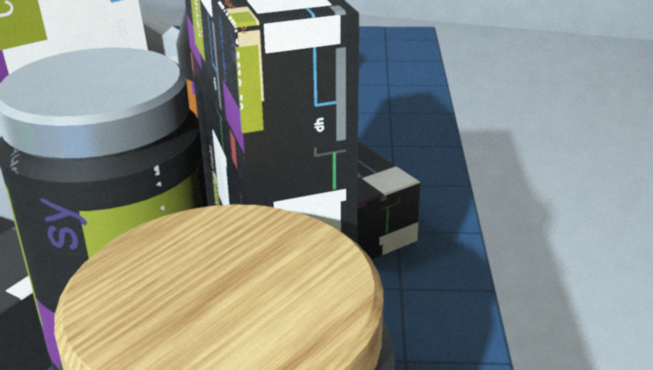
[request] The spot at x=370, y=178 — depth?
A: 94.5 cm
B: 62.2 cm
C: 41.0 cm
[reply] C: 41.0 cm
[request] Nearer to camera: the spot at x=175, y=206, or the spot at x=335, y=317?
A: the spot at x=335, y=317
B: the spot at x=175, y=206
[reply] A: the spot at x=335, y=317
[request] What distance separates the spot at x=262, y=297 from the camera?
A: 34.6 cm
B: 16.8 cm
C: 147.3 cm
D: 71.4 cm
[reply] B: 16.8 cm
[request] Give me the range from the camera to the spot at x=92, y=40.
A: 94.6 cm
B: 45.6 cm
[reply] B: 45.6 cm
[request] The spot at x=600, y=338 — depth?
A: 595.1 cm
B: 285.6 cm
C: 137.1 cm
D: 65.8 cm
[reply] C: 137.1 cm
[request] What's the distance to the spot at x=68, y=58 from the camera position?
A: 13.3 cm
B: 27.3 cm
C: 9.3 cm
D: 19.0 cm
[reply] B: 27.3 cm
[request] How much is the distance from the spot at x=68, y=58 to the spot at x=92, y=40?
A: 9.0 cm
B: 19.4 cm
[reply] B: 19.4 cm
